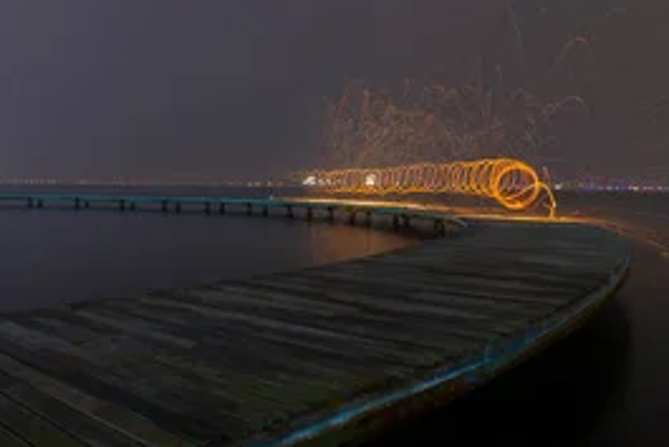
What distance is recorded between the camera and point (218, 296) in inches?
306

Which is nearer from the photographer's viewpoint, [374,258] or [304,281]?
[304,281]

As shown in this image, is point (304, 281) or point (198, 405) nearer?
point (198, 405)

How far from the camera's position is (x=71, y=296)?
1711 centimetres

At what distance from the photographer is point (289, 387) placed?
461 cm

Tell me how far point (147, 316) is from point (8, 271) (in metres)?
17.7

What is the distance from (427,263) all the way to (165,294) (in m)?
5.13

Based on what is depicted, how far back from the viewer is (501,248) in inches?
553

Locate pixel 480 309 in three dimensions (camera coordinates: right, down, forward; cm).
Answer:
(162, 98, 759)

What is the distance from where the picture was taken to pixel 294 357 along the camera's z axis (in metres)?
5.39

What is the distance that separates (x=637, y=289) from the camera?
59.9 feet

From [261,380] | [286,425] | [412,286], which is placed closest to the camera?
[286,425]

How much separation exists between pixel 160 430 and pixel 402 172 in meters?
64.0

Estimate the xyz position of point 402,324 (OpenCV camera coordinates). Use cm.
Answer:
(65, 104, 671)

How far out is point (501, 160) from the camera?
33940 millimetres

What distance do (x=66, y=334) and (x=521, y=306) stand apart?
5.17 m

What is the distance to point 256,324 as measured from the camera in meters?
6.46

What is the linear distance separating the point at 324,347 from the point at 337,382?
101cm

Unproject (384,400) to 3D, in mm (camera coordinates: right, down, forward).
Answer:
(325, 1299, 4780)

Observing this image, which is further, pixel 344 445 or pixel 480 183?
pixel 480 183

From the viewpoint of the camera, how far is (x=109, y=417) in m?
3.86

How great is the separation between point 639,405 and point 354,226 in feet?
116

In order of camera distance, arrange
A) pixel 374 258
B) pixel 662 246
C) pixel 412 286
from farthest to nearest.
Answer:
pixel 662 246, pixel 374 258, pixel 412 286
